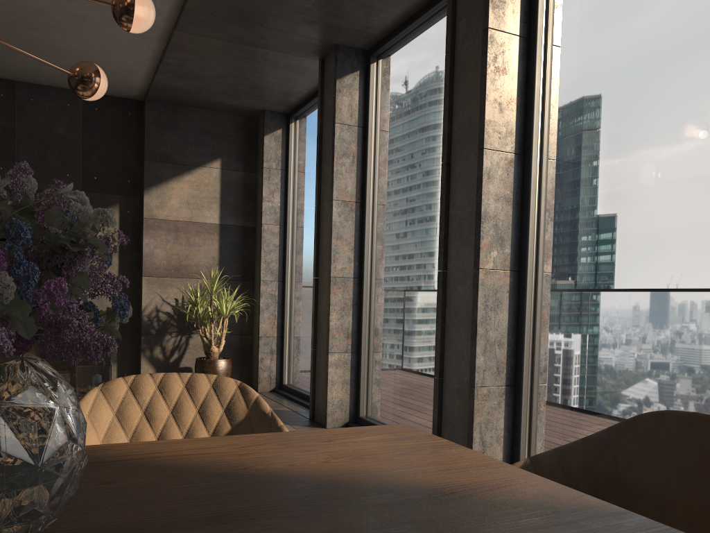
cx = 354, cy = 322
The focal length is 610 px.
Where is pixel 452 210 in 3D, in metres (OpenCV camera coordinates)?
(0.54, -0.62, 3.37)

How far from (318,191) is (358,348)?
53.4 inches

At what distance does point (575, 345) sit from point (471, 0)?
1889 mm

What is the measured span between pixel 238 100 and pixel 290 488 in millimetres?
6006

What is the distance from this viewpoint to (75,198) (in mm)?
636

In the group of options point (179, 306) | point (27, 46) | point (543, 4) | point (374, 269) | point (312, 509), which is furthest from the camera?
point (179, 306)

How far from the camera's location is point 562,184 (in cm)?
299

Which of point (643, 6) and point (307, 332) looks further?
point (307, 332)

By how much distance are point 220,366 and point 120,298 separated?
5725 mm

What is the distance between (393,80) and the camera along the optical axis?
4.55 meters

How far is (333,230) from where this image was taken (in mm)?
4810

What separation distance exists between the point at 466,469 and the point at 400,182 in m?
3.70

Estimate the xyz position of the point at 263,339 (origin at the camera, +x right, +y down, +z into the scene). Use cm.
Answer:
(-98, 18, 659)

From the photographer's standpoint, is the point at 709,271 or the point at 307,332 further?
the point at 307,332

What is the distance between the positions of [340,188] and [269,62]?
1.34 meters

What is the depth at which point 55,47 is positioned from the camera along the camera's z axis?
16.8 ft

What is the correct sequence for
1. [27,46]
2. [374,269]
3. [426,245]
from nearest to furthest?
[426,245] < [374,269] < [27,46]

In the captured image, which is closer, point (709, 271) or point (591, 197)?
point (709, 271)

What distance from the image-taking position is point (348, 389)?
493 cm

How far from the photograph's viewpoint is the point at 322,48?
15.9 feet

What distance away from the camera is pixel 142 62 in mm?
5380

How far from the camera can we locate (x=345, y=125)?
4.81 meters

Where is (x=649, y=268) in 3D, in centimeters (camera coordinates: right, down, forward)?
(122, -23, 254)
